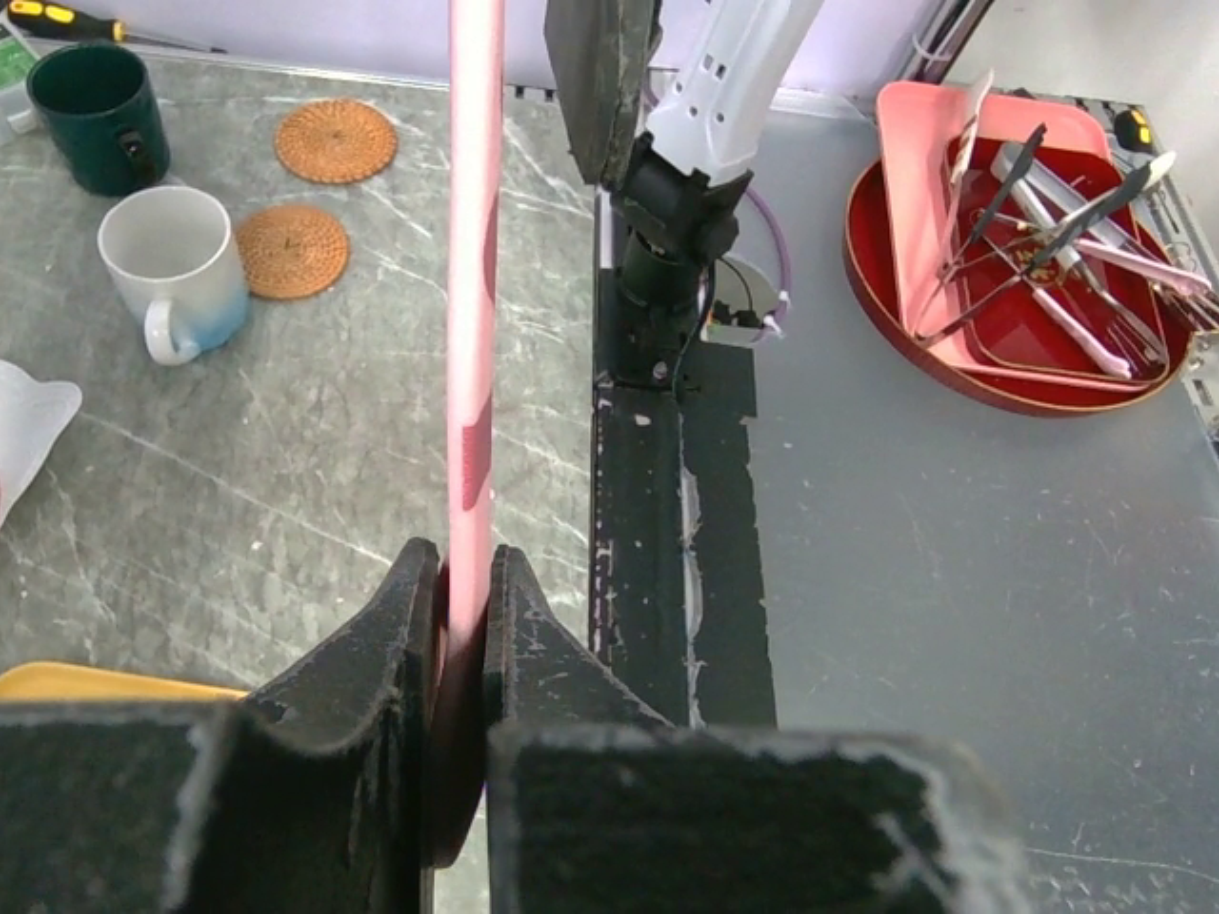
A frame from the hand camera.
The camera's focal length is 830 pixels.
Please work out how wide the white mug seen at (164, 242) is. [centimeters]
8 cm
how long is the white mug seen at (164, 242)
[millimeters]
118 mm
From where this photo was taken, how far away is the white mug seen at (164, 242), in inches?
23 in
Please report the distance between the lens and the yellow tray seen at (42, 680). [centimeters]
49 cm
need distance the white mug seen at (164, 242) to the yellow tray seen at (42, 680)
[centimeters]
31 cm
